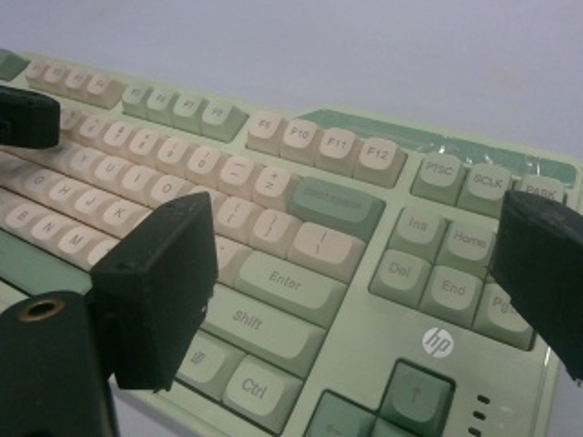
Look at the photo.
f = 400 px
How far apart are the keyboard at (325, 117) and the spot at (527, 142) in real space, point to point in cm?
10.9 cm

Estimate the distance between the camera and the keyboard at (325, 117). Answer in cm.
19.4 cm

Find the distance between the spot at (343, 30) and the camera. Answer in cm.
29.1 cm

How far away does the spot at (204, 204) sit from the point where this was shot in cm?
9.5 cm

